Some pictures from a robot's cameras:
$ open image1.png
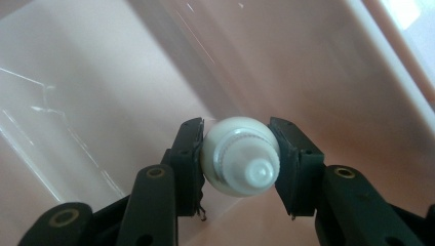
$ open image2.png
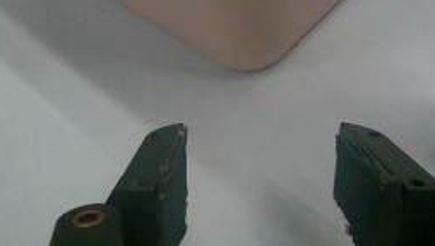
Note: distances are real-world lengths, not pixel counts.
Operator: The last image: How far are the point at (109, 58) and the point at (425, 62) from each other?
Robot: 14.8 centimeters
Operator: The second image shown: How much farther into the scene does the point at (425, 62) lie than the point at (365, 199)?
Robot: 8.0 centimeters
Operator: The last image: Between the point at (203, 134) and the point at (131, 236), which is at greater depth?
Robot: the point at (203, 134)
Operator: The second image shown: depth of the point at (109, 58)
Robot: 18.7 centimeters
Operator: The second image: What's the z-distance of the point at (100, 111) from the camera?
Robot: 17.0 centimeters
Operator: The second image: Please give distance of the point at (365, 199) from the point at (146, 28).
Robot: 15.1 centimeters
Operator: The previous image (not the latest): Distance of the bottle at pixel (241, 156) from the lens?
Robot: 7.6 centimeters
